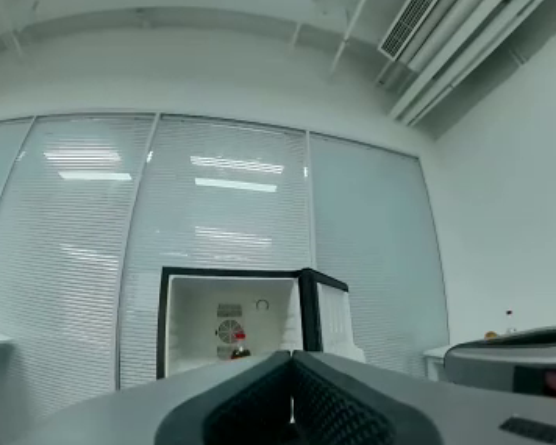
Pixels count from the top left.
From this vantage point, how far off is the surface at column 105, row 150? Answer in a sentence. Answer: I'd estimate 1.35 m.
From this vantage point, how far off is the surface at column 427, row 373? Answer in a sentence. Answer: I'd estimate 1.26 m.
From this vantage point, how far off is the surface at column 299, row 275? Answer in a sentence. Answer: I'd estimate 0.71 m.
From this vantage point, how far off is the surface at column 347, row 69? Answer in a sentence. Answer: I'd estimate 2.11 m.
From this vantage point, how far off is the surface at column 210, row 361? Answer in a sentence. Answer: I'd estimate 0.71 m.
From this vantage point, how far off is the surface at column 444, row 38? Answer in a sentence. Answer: I'd estimate 1.24 m.
